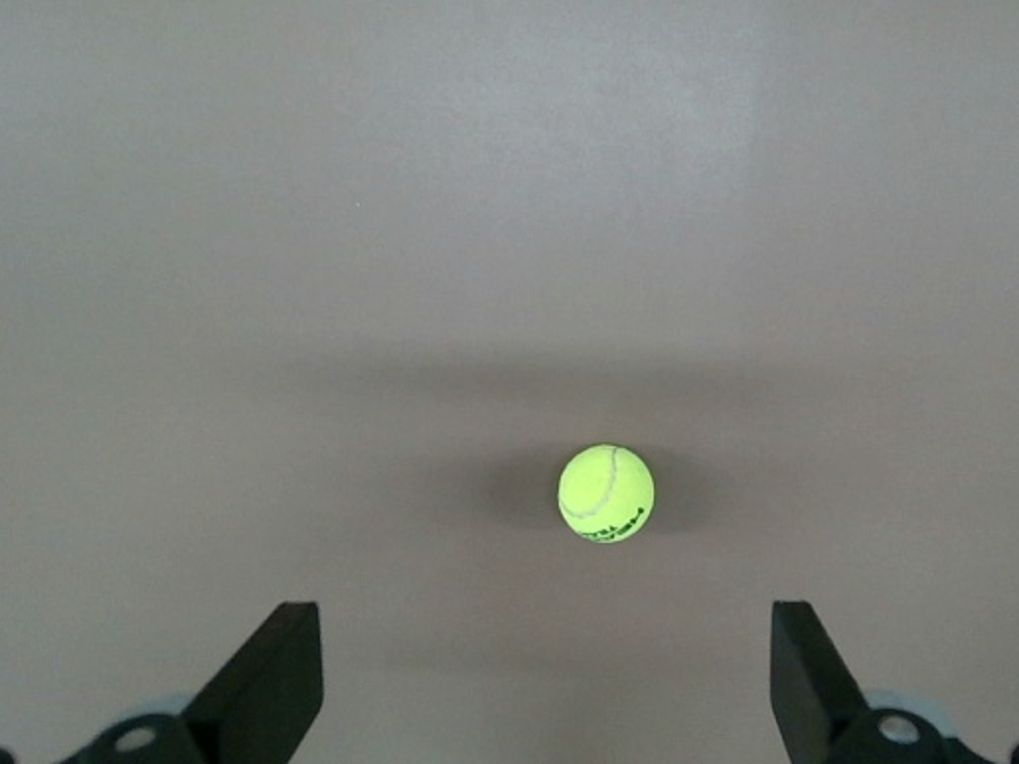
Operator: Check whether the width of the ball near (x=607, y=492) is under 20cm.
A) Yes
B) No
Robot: A
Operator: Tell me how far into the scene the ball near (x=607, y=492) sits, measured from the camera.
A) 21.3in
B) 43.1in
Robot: A
